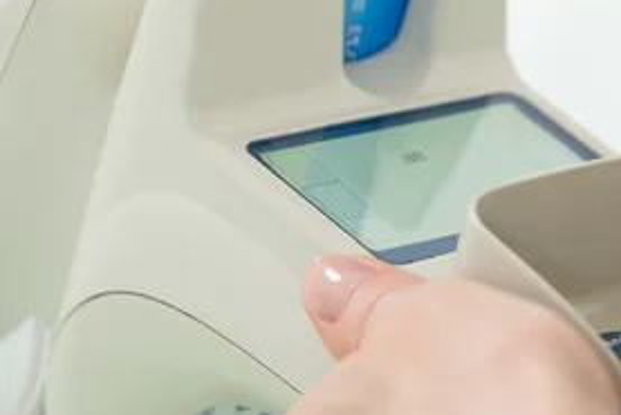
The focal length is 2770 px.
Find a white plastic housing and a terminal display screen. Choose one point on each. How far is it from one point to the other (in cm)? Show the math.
White plastic housing: pixel (225, 209), depth ≈ 62.1 cm
Terminal display screen: pixel (420, 167), depth ≈ 64.0 cm
Offset across the image ≈ 4.3 cm
Depth offset = 64.0 - 62.1 = 1.9 cm
Distance = √(offset across the image² + depth offset²) = √(4.3² + 1.9²) = 4.7 cm
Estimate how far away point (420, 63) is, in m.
0.673
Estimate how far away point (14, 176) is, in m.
0.670
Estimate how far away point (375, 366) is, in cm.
50.8
